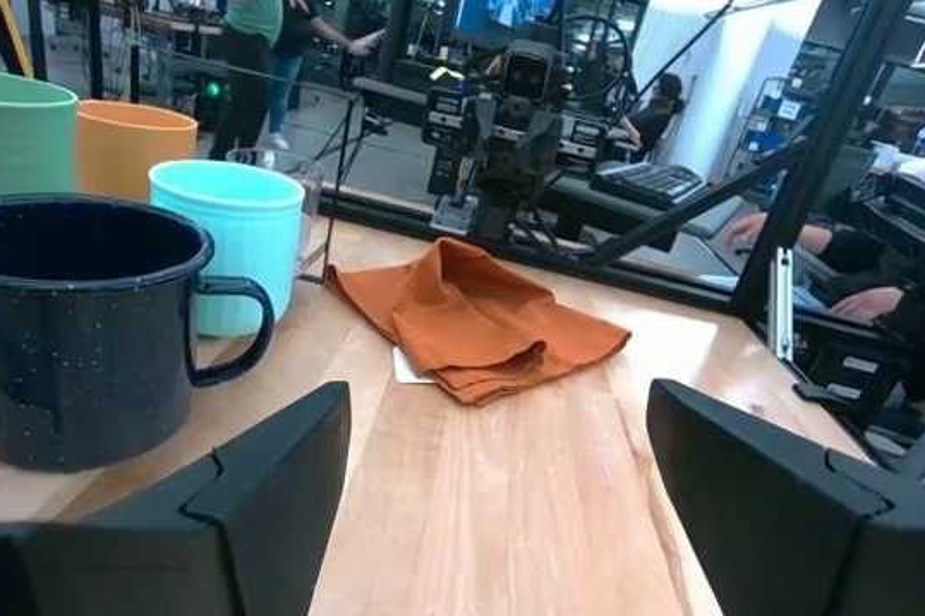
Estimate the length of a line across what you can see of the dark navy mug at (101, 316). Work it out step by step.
True span ≈ 12.3 cm
Edge pixels: (59, 195), (148, 449)
Span in the image = √((148 - 59)² + (449 - 195)²) = 269 px
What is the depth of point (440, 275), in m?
0.532
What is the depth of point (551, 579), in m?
0.292
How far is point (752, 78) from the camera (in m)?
4.797
